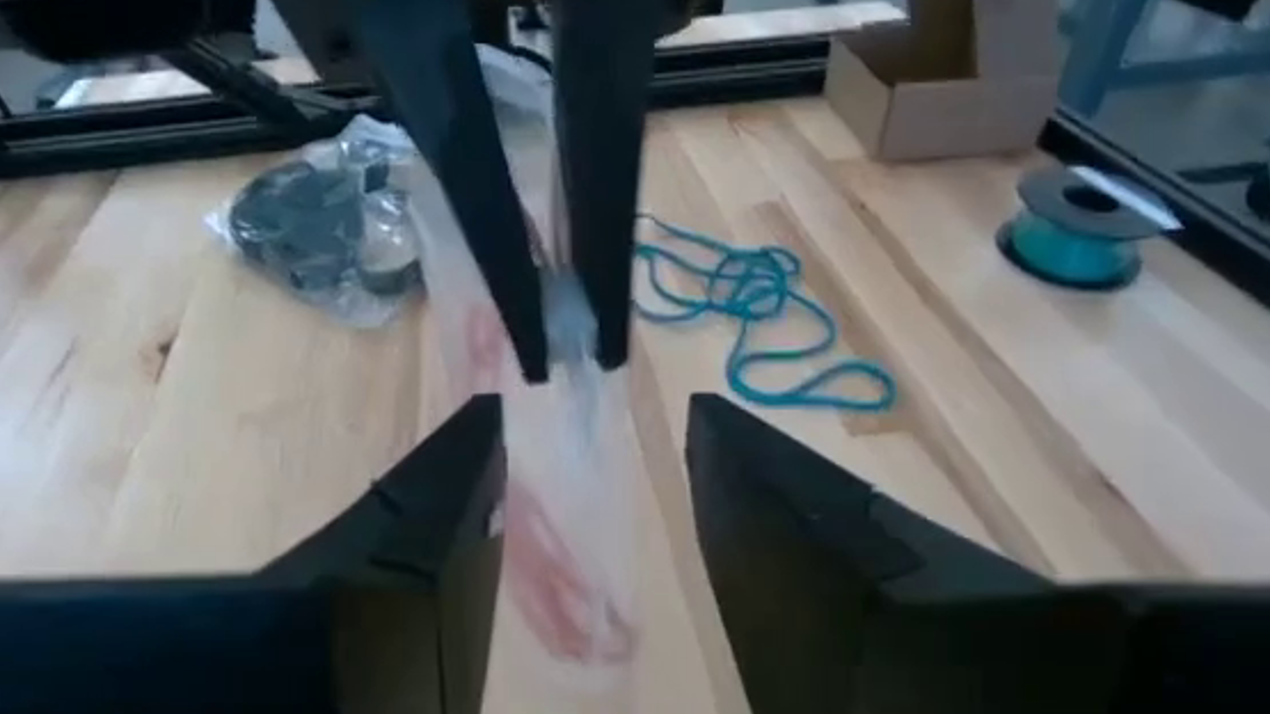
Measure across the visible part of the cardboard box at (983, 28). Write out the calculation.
True size ≈ 12.6 cm
Endpoints: (863, 28), (1056, 28)
Size in pixels = 1056 - 863 = 193 px
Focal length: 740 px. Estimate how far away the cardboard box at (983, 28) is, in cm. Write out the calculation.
Depth = focal length · true size / size in pixels = 740 · 12.6 / 193 = 48.3 cm
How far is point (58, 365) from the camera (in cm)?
37.1
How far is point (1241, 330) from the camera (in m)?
0.346
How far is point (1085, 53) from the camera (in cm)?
137.3
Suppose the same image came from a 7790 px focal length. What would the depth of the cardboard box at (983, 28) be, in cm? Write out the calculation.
Depth = focal length · true size / size in pixels = 7790 · 12.6 / 193 = 508.6 cm
